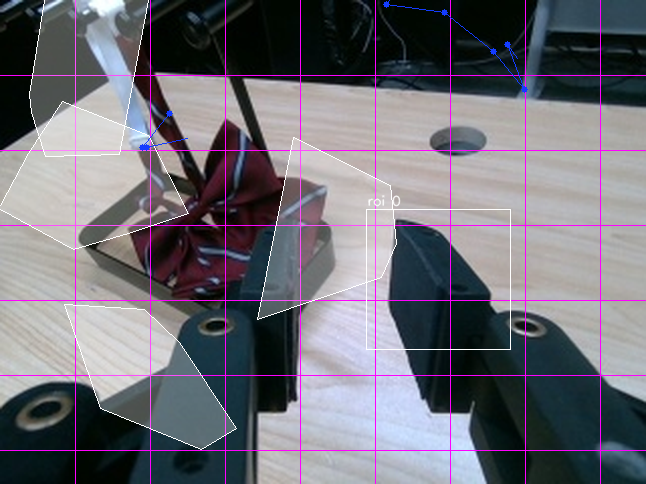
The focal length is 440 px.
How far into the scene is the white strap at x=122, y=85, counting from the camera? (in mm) 259
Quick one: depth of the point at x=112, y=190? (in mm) 446
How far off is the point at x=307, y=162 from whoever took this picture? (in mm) 421
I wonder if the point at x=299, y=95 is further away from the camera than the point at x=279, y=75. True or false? false
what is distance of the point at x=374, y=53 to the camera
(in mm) 1898
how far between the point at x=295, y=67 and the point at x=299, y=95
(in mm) 1181
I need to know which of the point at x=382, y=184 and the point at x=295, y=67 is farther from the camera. point at x=295, y=67
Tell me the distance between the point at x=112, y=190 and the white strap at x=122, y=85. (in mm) 214
